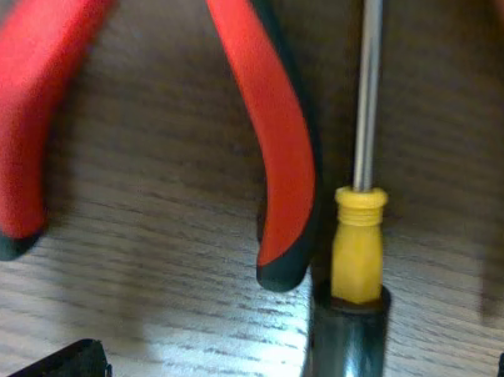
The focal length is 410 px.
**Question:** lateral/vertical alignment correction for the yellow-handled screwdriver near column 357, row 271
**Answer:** 1.2 cm right and 2.5 cm up

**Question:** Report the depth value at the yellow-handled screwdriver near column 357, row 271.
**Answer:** around 8.6 cm

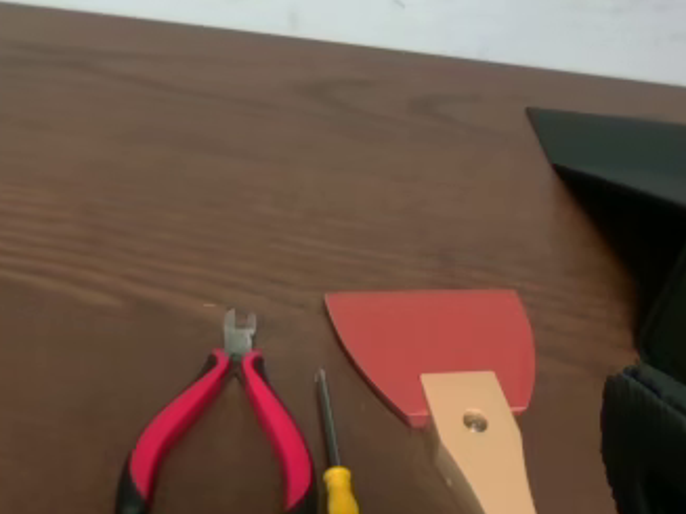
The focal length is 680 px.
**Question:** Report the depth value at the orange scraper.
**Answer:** around 30.5 cm

